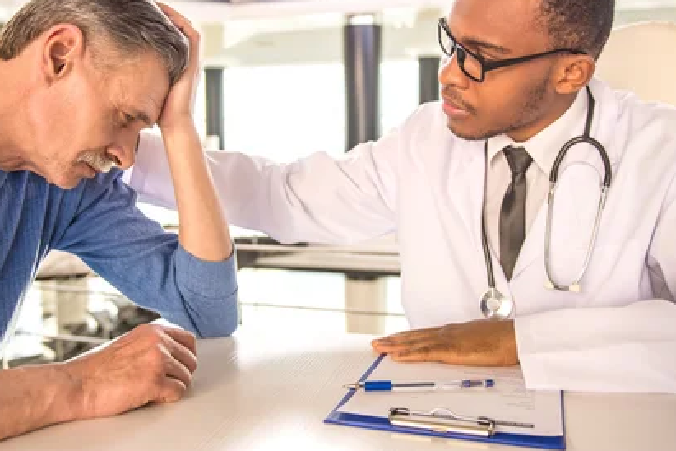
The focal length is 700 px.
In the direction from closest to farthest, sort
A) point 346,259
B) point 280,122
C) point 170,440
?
point 170,440, point 346,259, point 280,122

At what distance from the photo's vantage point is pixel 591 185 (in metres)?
1.18

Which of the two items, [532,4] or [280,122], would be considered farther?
[280,122]

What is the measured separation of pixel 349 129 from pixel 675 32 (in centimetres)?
321

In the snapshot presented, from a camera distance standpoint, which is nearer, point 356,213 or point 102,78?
point 102,78

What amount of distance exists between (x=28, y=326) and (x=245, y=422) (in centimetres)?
372

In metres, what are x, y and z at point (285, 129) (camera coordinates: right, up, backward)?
(-0.56, 1.03, -7.45)

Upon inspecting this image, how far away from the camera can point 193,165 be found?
1.13 m

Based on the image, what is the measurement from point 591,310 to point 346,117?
383cm

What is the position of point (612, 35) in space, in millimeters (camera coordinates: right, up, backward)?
(629, 435, -1586)

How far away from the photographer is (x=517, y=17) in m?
1.22

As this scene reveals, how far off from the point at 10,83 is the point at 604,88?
1021 millimetres

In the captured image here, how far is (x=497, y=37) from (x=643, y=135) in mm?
302

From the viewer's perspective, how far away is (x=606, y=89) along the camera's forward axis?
4.28 ft

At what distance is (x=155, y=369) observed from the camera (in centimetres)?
83

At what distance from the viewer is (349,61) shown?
454 centimetres

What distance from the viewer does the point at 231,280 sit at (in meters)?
1.15

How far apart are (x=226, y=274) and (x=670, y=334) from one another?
66cm

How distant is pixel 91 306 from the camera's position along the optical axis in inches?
175

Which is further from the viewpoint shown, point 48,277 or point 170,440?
point 48,277

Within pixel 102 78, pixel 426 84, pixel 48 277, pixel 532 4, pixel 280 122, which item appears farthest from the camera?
pixel 280 122

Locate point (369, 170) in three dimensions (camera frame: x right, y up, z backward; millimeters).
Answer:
(66, 116, -1461)

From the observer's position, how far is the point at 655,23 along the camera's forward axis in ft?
5.14
